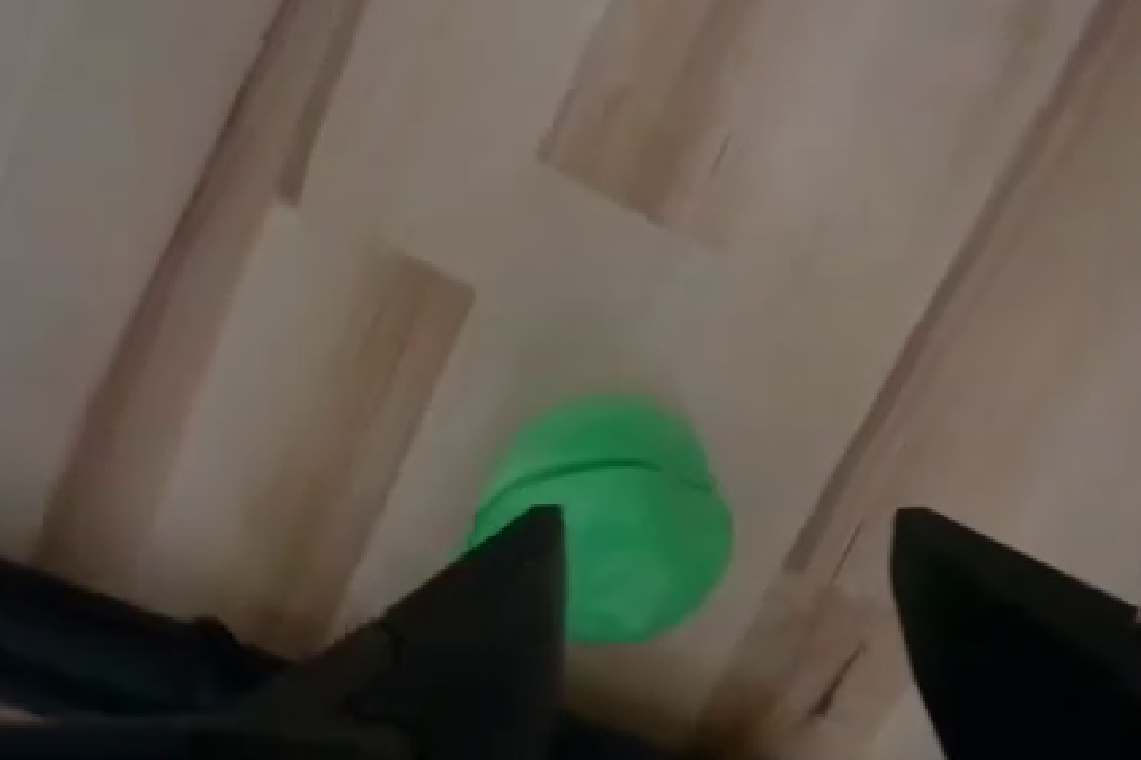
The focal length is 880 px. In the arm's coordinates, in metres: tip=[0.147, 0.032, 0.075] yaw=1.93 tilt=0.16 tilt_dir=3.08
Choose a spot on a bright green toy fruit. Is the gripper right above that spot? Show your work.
Bright green toy fruit: at (608, 462)
Going straight down, the gripper lands at: (683, 435)
Offset right in the image ≈ -0.015 m
Offset up in the image ≈ -0.001 m
Image right, in the arm's axes = (cos(yaw), sin(yaw)) = (cos(1.93), sin(1.93)) = (-0.352, 0.936)
Image up, in the arm's axes = (-sin(yaw), cos(yaw)) = (-0.936, -0.352)
Move = offset right × image right + offset up × image up = -0.015 × (-0.352, 0.936) + (-0.001) × (-0.936, -0.352) = (0.006, -0.014) m
Goal = tip + move = (0.147, 0.032) + (0.006, -0.014) = (0.153, 0.018) m
Length of the move = √(0.006² + (-0.014)²) = 0.015 m
Lined up (within 0.02 m)? 0.015 < 0.02, so yes
